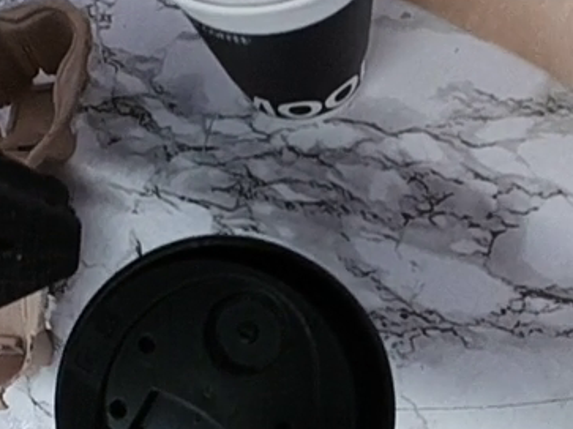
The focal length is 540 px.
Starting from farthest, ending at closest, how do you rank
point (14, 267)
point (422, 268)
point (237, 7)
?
1. point (422, 268)
2. point (237, 7)
3. point (14, 267)

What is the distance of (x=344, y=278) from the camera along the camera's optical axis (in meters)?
0.240

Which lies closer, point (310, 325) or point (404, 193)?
point (310, 325)

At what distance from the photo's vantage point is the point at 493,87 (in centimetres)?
25.6

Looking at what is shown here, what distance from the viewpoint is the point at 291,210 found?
25.3cm

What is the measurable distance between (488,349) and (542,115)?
0.385ft

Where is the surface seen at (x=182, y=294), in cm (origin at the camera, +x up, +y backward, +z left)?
(-1.9, -12.7, 2.5)

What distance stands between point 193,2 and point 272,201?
0.375 feet

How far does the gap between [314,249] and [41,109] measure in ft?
0.587

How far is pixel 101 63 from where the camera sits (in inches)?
11.72

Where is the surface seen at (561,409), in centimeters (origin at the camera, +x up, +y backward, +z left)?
(-8.3, -20.8, -12.2)

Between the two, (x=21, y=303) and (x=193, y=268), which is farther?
(x=21, y=303)

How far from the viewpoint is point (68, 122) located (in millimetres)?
240

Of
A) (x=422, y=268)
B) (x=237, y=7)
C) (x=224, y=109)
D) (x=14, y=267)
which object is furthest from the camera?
(x=224, y=109)

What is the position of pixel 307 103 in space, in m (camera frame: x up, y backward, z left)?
(0.048, -0.235, -0.009)

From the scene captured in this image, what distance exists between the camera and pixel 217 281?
12.7cm

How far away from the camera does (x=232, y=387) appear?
11.8 cm

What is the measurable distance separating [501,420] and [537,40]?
7.18 inches

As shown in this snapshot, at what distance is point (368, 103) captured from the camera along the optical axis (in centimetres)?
26.4

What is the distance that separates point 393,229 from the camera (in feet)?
0.799

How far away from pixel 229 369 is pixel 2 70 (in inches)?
10.10

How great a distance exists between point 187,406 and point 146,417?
0.035ft

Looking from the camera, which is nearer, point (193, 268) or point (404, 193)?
point (193, 268)
